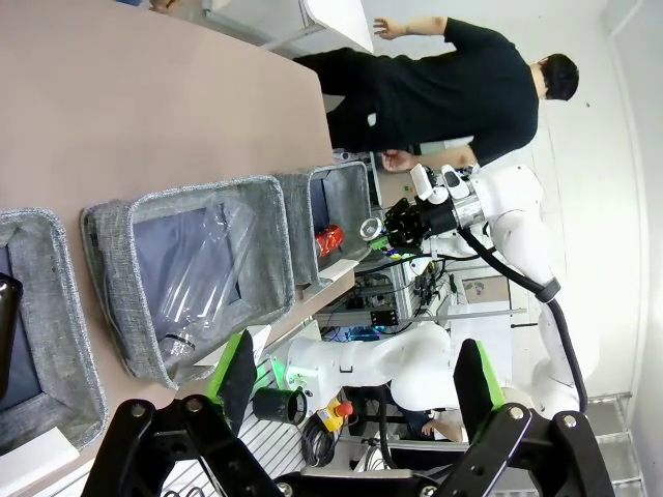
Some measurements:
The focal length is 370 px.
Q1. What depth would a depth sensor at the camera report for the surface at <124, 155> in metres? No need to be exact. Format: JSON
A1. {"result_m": 0.4}

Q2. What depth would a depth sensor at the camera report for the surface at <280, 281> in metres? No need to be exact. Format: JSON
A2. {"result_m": 0.6}

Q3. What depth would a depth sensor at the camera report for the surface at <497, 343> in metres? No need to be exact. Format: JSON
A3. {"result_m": 1.4}

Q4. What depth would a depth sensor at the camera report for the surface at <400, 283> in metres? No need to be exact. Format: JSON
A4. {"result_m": 1.4}

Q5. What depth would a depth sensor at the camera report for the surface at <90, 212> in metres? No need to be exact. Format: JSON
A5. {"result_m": 0.3}

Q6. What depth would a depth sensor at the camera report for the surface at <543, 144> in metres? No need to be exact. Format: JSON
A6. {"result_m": 1.9}

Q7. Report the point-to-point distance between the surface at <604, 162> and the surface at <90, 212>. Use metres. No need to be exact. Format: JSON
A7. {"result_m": 2.5}

